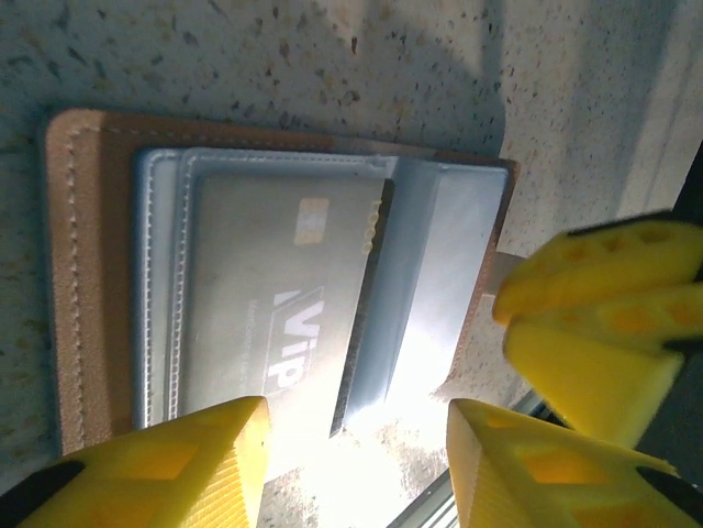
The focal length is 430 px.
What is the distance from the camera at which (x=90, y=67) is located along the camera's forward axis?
0.223ft

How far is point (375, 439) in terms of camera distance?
0.189 metres

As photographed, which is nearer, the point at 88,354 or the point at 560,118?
the point at 88,354

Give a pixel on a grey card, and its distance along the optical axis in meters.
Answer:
[275,286], 0.101 meters

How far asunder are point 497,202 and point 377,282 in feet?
0.195

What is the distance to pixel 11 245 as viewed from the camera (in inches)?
2.74

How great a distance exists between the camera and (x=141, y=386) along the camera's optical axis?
0.291ft

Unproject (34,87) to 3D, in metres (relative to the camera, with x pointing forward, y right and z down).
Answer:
(0.064, -0.048, -0.027)

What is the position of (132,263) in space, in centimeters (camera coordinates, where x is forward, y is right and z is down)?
(7.9, -4.1, 0.0)

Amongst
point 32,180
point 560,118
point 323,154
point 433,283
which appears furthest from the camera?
point 560,118

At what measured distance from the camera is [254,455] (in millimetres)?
88

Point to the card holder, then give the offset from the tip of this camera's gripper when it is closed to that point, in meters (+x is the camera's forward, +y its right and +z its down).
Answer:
[99, 275], offset (-0.016, -0.047, -0.032)

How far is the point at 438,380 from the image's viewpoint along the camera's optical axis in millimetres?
177

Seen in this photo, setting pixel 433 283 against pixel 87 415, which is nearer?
pixel 87 415

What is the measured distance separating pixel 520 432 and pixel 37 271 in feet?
0.288

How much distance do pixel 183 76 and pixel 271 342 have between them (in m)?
0.062

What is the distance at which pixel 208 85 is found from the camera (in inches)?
3.22

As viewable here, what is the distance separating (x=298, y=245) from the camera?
0.102 meters

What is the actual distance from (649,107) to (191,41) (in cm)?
32.4
